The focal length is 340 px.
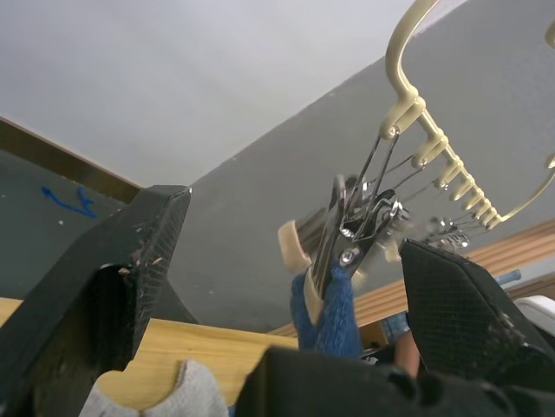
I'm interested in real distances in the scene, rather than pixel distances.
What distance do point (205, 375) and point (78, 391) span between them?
26.3cm

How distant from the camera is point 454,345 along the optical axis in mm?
77

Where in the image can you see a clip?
(346,234)

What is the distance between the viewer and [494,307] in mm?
69

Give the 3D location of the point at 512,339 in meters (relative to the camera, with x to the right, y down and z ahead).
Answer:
(0.046, 0.025, 0.063)

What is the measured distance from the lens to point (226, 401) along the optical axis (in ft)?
0.98

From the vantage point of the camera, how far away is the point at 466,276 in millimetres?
78

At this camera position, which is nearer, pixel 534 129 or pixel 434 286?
pixel 434 286

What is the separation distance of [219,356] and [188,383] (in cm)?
4.7

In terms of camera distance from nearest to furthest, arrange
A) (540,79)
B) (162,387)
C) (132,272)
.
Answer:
(132,272)
(162,387)
(540,79)

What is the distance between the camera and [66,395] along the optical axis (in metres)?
0.06

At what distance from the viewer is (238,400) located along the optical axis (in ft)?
0.19

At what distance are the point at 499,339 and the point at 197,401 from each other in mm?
275

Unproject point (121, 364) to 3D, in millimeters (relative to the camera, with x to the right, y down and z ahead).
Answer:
(-33, 33, 72)

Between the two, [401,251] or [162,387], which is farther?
[162,387]

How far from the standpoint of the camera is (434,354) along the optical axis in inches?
3.25

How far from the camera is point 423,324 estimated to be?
3.50 inches

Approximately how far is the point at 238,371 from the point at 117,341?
291 millimetres
